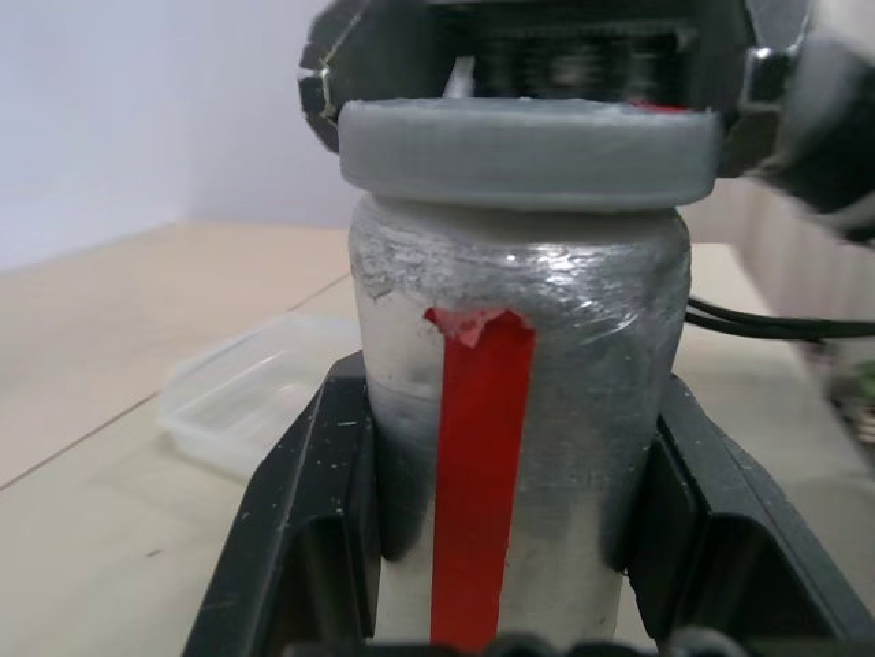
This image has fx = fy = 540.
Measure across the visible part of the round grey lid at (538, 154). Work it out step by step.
Physical size ≈ 4.2 cm
Opposite edges: (341, 149), (717, 159)
Size in the image = √((717 - 341)² + (159 - 149)²) = 376 px
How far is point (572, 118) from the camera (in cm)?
5.2
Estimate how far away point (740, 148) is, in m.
0.066
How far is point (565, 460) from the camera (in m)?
0.062
